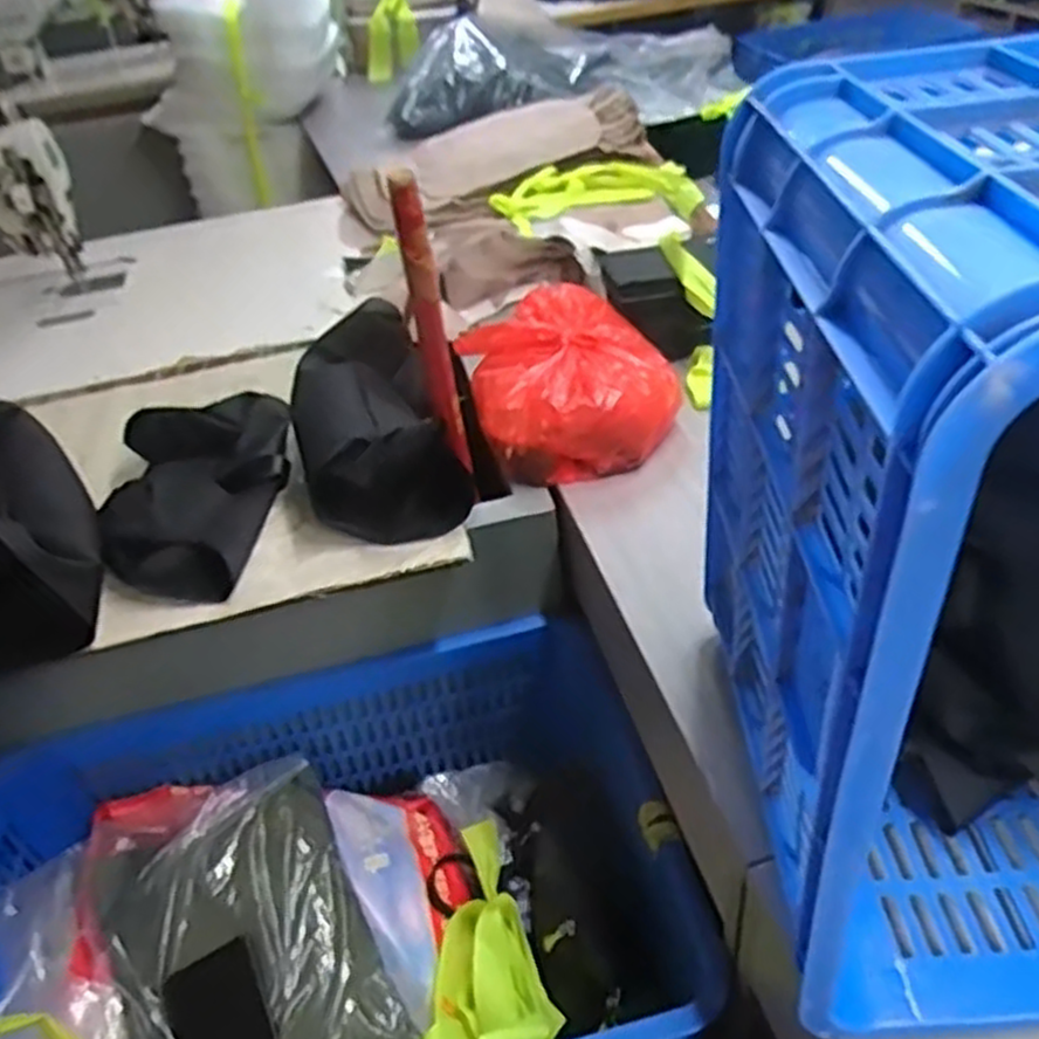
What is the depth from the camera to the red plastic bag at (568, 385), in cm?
90.9
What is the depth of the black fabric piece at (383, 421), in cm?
83.6
